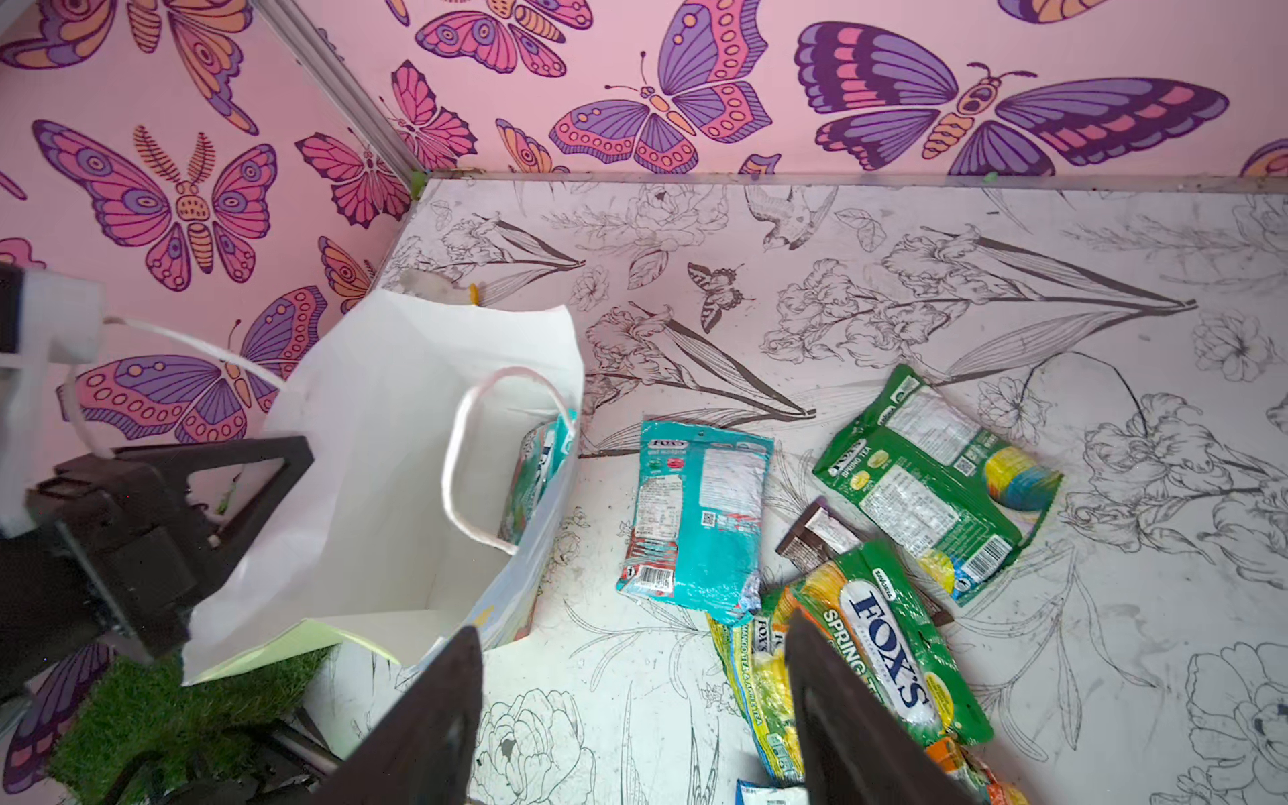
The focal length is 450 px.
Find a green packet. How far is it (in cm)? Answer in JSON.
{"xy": [959, 496], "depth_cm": 36.9}
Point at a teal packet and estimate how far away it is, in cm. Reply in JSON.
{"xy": [691, 565], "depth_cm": 39.9}
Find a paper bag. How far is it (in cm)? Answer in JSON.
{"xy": [359, 565], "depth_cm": 30.5}
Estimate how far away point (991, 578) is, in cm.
34.9
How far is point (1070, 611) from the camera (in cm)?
35.3
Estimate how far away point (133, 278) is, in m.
0.501
